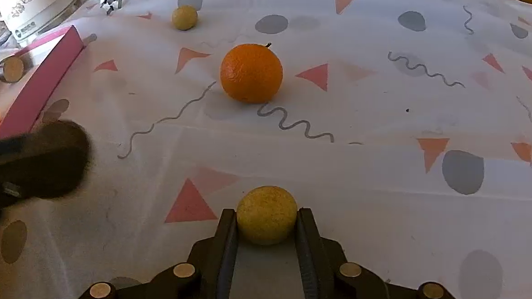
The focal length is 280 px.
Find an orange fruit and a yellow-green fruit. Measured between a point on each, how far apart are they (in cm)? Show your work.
Orange fruit: pixel (250, 72), depth ≈ 15.9 cm
Yellow-green fruit: pixel (268, 209), depth ≈ 10.9 cm
Gap across the image ≈ 6.8 cm
Depth gap = 15.9 − 10.9 = 5.0 cm
Distance = √(gap across the image² + depth gap²) = √(6.8² + 5.0²) = 8.4 cm
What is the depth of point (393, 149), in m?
0.148
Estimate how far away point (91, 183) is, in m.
0.146
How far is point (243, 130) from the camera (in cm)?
16.6
